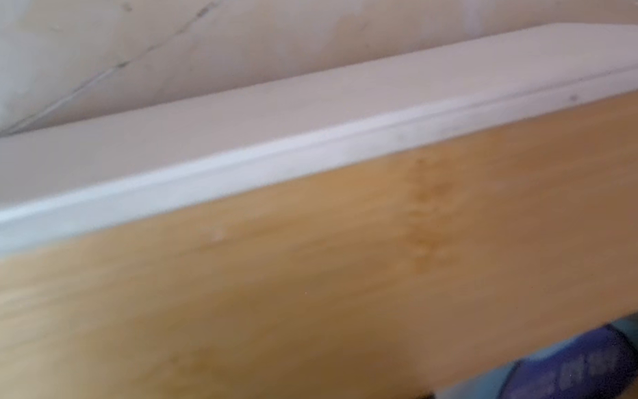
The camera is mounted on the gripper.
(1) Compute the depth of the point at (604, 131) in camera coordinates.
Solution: 68 millimeters
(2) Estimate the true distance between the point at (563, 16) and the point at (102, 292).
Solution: 129 millimeters
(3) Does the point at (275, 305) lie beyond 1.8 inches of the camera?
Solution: yes
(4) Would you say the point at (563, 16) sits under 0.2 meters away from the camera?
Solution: yes
